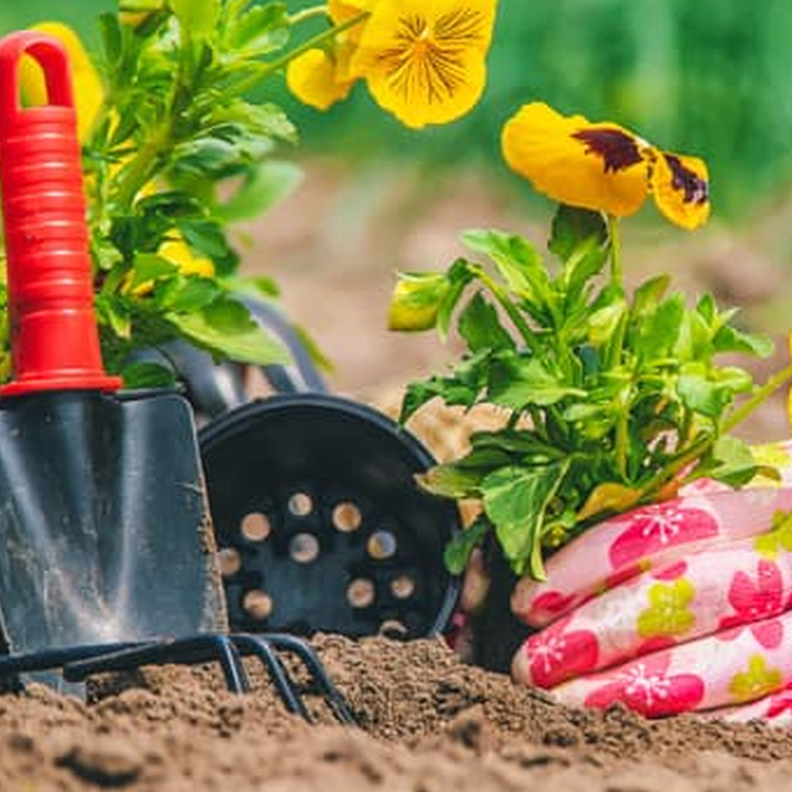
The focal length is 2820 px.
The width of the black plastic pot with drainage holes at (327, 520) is 10 centimetres.
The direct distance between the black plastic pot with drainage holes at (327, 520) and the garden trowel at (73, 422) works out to 10 centimetres.
